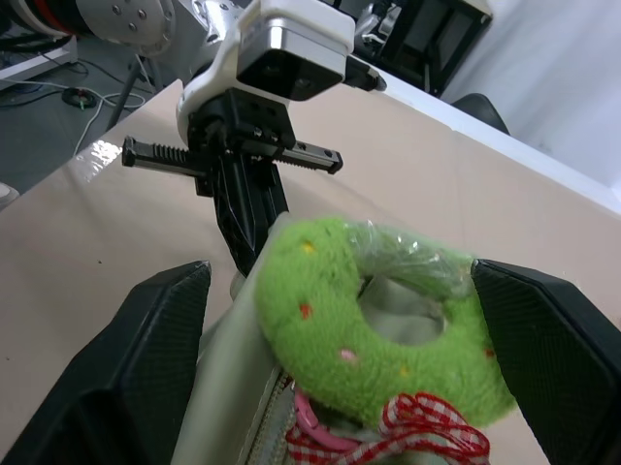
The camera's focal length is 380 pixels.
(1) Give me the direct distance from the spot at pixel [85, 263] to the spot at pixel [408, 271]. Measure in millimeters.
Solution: As the crow flies, the spot at pixel [85, 263] to the spot at pixel [408, 271] is 228 mm.
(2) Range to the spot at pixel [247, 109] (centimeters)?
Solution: The spot at pixel [247, 109] sits 18.4 cm from the camera.
